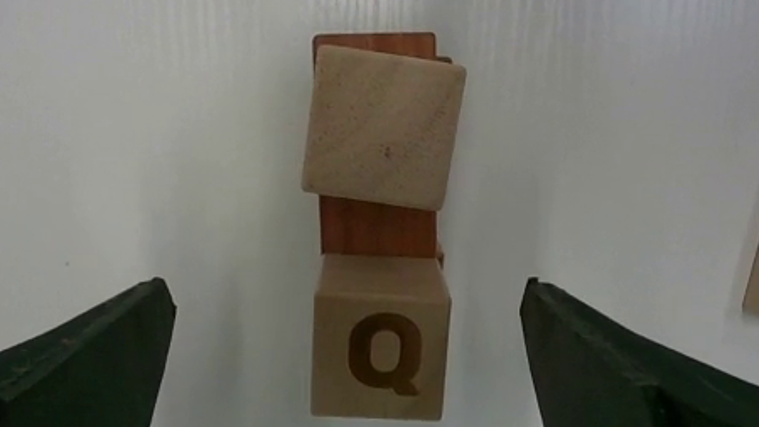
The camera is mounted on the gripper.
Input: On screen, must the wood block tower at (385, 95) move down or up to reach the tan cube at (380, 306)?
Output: down
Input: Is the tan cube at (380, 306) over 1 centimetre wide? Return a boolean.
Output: true
